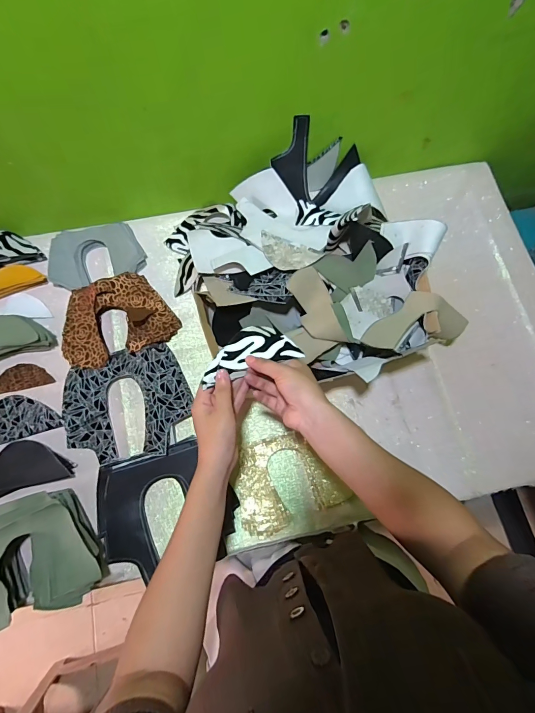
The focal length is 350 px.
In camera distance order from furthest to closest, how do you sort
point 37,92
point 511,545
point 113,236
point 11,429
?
point 511,545 > point 113,236 > point 11,429 > point 37,92

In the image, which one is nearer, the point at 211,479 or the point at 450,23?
the point at 211,479

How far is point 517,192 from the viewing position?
0.811 metres

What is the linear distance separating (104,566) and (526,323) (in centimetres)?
77.9

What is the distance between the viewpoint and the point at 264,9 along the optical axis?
421 millimetres

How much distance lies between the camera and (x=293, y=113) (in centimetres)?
52.3

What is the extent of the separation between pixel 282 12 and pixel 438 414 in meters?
0.599

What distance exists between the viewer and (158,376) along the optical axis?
55.9 cm

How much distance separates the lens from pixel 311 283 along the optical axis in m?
0.535

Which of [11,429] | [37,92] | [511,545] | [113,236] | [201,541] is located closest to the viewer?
[201,541]

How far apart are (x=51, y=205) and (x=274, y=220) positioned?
0.377m

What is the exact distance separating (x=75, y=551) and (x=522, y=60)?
96.9 centimetres

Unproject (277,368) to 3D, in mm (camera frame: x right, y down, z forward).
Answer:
(11, 14, 407)

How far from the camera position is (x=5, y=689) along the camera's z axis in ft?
3.361

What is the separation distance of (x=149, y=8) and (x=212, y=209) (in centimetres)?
27.5

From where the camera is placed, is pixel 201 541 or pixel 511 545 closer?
pixel 201 541

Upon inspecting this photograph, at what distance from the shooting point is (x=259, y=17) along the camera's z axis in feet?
1.404

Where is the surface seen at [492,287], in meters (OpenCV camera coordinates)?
(0.412, -0.125, 0.632)

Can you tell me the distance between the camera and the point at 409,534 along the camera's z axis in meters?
0.345

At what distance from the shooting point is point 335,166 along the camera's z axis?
0.633 m

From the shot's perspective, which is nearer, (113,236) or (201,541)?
(201,541)

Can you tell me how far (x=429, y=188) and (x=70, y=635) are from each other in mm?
1560

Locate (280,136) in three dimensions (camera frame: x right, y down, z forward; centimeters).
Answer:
(2.0, -34.9, 55.0)
